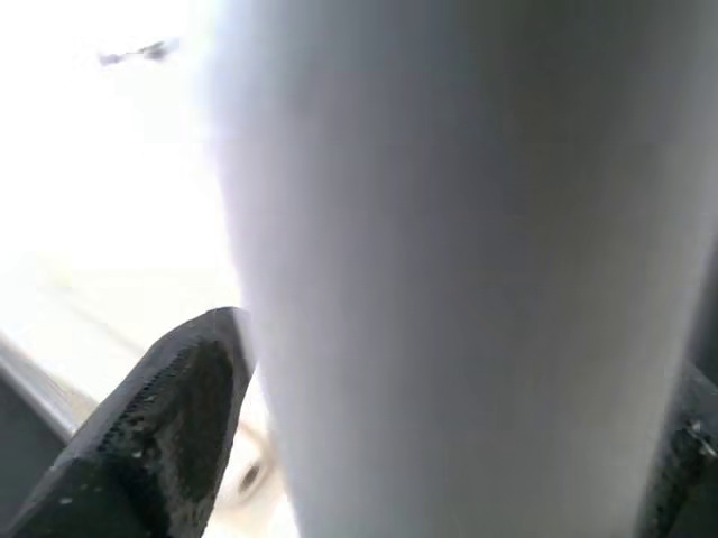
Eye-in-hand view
<question>Which one is more in the foreground, the spot at pixel (166, 348) or the spot at pixel (548, 101)?</question>
<answer>the spot at pixel (166, 348)</answer>
<question>Which one's nearer, the spot at pixel (539, 83) or the spot at pixel (134, 392)?</question>
<answer>the spot at pixel (134, 392)</answer>
<question>Give the 3D distance separating the spot at pixel (134, 392) and the spot at pixel (166, 348). (in centimetres)</question>
<answer>about 1.0 cm</answer>
<question>Measure how far the spot at pixel (539, 83) and the spot at pixel (218, 473) are from each other. (in centimetres)</question>
<answer>about 10.4 cm</answer>
<question>Is the spot at pixel (218, 473) more than 3 cm from where the picture was taken?</question>
<answer>yes</answer>
<question>what depth is the spot at pixel (208, 473) at
(in centimetres)</question>
<answer>about 7.5 cm</answer>
<question>So how far away from us is the spot at pixel (527, 174) in this picture? (in centimetres)</question>
<answer>about 10.0 cm</answer>
